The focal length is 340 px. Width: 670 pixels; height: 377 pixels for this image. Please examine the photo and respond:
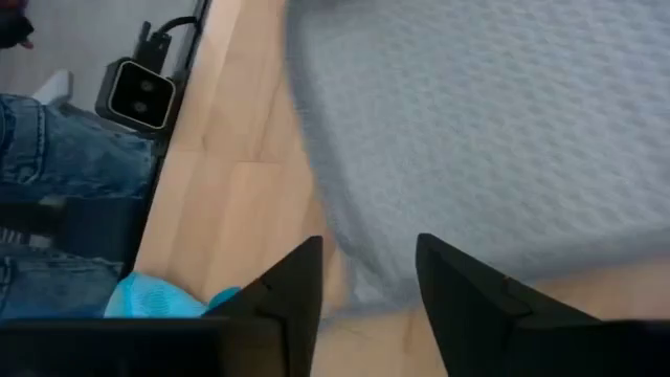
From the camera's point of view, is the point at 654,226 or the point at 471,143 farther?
the point at 471,143

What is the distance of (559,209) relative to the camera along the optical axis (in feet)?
0.419

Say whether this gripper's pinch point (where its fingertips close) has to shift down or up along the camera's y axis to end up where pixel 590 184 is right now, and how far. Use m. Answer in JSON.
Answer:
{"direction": "up", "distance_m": 0.021}

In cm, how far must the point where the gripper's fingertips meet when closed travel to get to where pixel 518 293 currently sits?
5.0

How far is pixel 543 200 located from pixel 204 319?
13.5 cm

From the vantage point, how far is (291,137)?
21.1cm

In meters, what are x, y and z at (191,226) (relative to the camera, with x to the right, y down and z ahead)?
(-0.105, 0.026, 0.244)

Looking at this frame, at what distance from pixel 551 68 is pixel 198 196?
22.6 cm

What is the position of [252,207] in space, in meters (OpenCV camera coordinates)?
(-0.053, 0.011, 0.215)

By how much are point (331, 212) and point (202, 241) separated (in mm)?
106

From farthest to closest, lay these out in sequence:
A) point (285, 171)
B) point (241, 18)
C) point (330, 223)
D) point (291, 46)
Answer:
1. point (241, 18)
2. point (291, 46)
3. point (285, 171)
4. point (330, 223)

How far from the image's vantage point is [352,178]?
7.11 inches

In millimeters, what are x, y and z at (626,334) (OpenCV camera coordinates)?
(32, 16, 37)

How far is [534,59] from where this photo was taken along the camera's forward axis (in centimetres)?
14.5

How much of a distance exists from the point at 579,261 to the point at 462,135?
0.068 metres

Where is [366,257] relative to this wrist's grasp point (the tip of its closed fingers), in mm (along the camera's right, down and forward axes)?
(5, 14, 56)

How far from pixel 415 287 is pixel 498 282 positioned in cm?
8.1

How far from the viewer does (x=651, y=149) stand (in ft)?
0.385

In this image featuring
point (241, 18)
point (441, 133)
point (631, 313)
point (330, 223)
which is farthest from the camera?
point (241, 18)

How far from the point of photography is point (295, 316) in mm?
67

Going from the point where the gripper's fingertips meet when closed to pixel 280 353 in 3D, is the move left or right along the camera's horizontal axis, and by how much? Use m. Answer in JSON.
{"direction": "left", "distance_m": 0.020}

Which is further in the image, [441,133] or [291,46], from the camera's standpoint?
[291,46]

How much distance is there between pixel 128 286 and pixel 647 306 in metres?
0.282

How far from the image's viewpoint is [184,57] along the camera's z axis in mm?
306

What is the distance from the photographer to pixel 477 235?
0.463ft

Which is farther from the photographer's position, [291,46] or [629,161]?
[291,46]

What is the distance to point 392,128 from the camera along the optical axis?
0.175 metres
